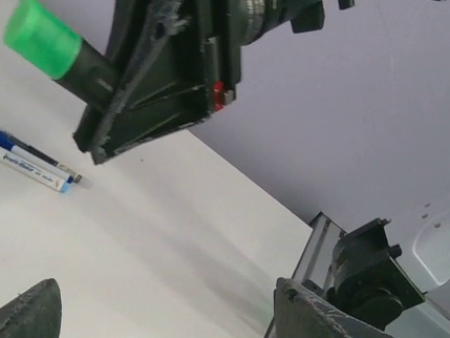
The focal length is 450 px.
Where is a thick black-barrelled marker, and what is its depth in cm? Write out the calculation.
Location: (38, 36)
Endpoints: (12, 16), (113, 91)
Size in the image = sqrt((113 - 12)^2 + (91 - 16)^2) = 126 px
Physical size: about 6.2 cm
Distance = focal length * physical size / size in the image = 450 * 6.2 / 126 = 22.1 cm
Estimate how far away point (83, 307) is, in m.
0.390
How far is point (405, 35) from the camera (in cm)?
60.4
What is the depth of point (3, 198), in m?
0.430
